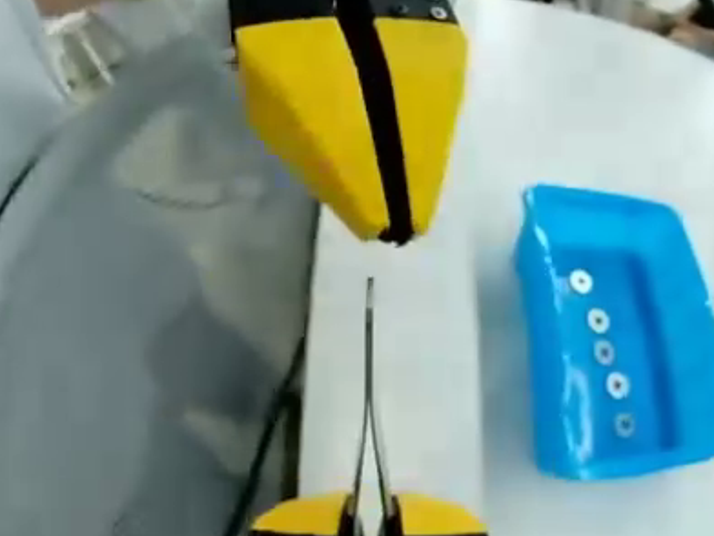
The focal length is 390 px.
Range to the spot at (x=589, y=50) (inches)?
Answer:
About 17.2 inches
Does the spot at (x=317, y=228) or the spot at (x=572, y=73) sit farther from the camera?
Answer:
The spot at (x=572, y=73)
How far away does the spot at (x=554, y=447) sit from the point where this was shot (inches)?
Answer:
About 6.0 inches
